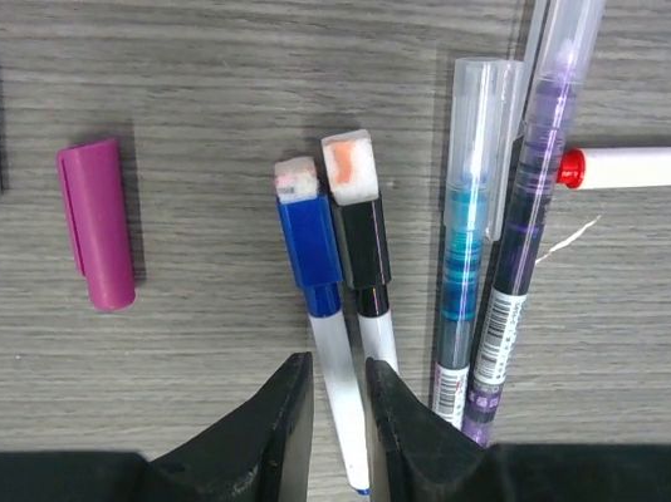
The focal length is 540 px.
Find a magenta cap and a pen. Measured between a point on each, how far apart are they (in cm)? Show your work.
Magenta cap: at (88, 163), depth ≈ 11.9 cm
Pen: at (299, 197), depth ≈ 12.5 cm
Gap in the image plane ≈ 4.6 cm
Depth gap = 12.5 - 11.9 = 0.6 cm
Distance = √(gap in the image plane² + depth gap²) = √(4.6² + 0.6²) = 4.6 cm
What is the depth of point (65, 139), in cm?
12.6
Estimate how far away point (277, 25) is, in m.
0.119
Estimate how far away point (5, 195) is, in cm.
13.1
